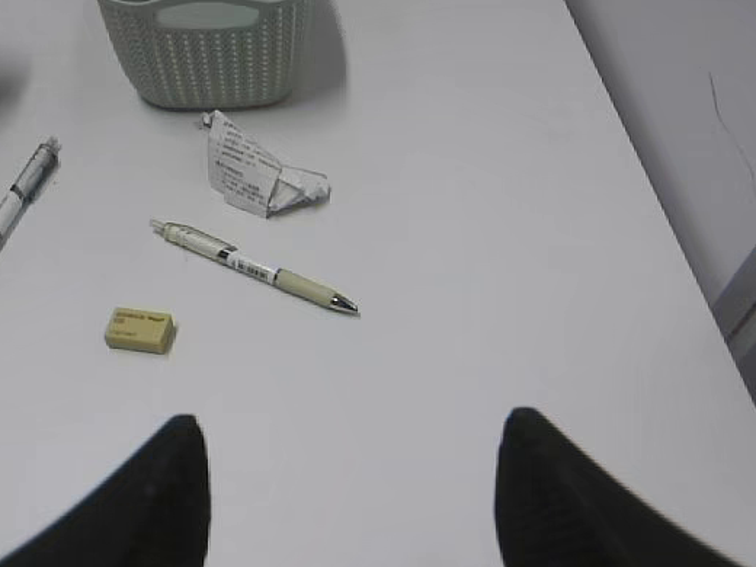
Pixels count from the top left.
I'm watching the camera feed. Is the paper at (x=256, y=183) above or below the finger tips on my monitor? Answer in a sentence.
In the photo, the paper at (x=256, y=183) is above the finger tips.
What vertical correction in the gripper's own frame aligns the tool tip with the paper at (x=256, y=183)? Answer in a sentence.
You'd move 0.039m down.
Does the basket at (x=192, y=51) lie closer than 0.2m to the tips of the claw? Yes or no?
No
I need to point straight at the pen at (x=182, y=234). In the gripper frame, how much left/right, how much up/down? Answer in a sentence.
Move 0.103m to the left and 0.065m down.
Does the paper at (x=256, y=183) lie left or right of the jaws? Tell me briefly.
Left, judging by the image.
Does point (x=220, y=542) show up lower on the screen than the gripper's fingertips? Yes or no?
Yes.
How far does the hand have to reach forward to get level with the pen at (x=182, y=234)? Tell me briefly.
Looks like 0.330m.
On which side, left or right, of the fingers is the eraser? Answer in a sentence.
I'd say left.
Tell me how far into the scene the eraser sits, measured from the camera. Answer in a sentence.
The eraser sits about 0.396m away.
